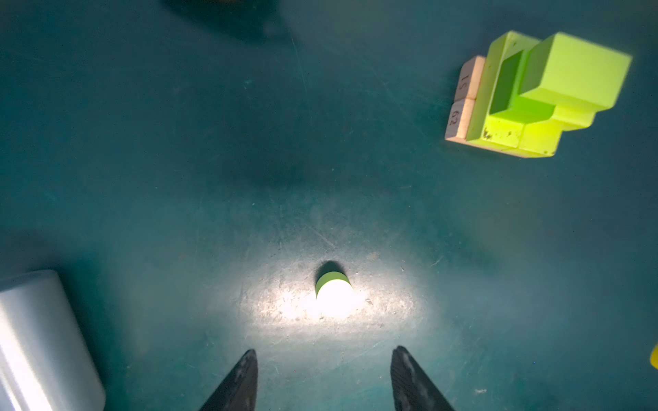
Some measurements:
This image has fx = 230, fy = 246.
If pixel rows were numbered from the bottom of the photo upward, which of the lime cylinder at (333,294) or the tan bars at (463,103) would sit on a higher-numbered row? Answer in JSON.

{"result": "the tan bars"}

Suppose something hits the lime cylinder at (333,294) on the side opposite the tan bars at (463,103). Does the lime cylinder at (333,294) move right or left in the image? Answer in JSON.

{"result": "right"}

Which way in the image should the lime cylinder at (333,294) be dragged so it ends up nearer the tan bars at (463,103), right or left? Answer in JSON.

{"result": "right"}

